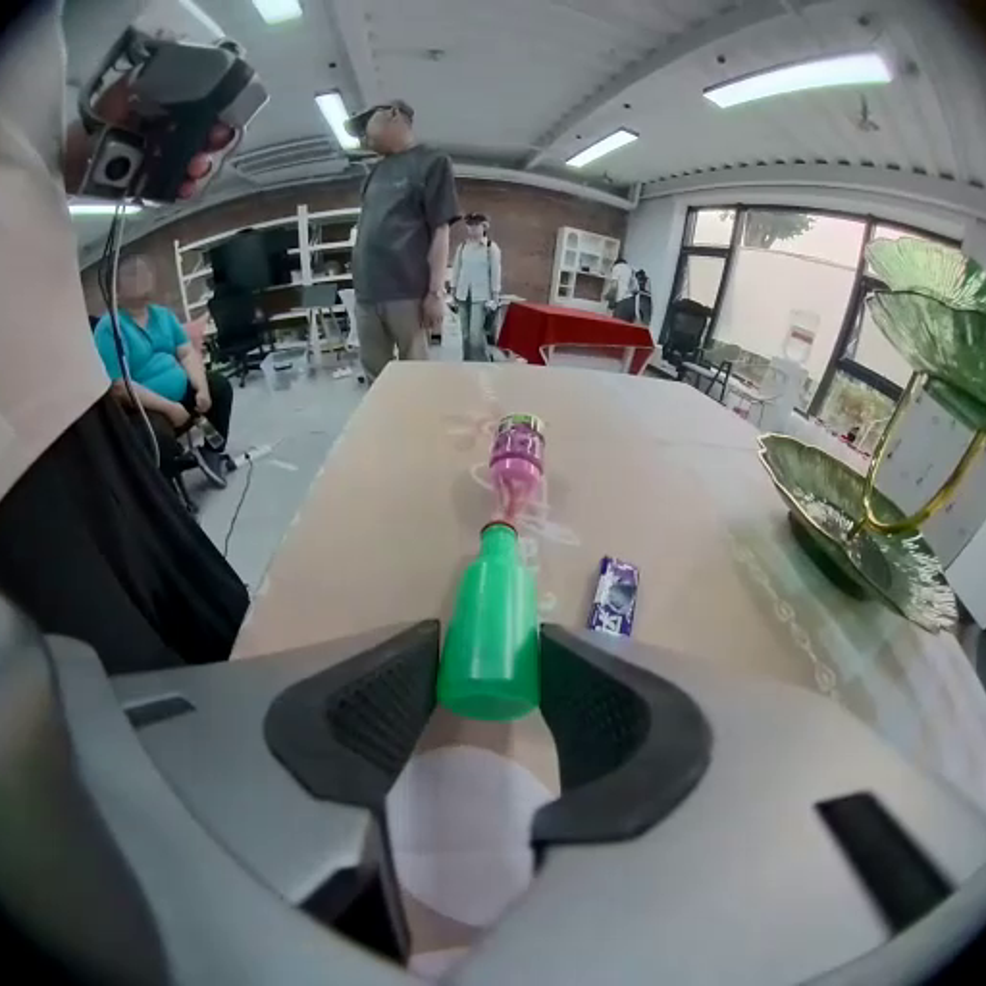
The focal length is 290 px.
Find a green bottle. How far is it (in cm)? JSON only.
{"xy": [488, 669], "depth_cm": 9.3}
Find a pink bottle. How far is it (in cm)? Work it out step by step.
Pixel: (518, 447)
Endpoints: (489, 467), (541, 471)
Span in the image = √((541 − 489)² + (471 − 467)²) = 52 px
Actual span ≈ 3.4 cm
Depth = focal length × actual span / span in the image = 290 × 3.4 / 52 = 19.0 cm
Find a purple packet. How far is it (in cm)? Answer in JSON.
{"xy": [611, 615], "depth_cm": 12.6}
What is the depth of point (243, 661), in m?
0.10
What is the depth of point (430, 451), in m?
0.25
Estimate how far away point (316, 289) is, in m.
2.31
